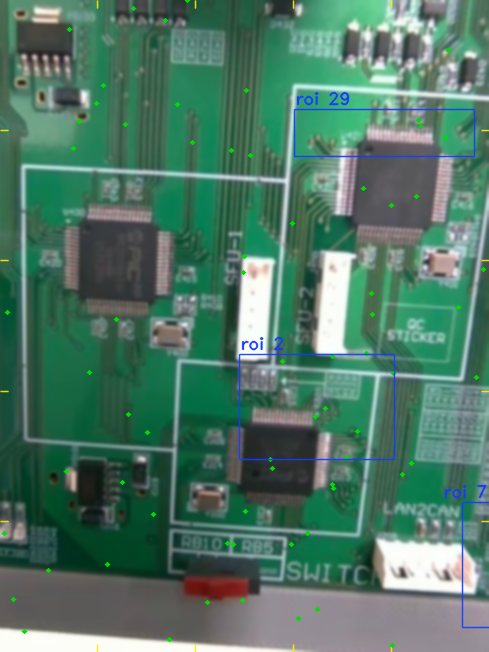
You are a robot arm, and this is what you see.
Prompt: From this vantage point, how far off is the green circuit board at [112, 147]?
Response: 64 millimetres

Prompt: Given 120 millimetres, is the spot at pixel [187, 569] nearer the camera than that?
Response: yep

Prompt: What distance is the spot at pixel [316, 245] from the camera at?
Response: 67 millimetres

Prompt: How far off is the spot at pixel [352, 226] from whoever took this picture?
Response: 66 millimetres

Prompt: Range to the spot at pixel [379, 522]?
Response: 73 millimetres

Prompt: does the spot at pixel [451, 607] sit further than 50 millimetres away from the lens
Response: yep

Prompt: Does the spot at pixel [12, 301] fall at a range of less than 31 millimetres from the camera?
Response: nope

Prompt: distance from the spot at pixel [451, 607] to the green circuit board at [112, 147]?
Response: 78 millimetres

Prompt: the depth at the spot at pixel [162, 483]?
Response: 72 millimetres

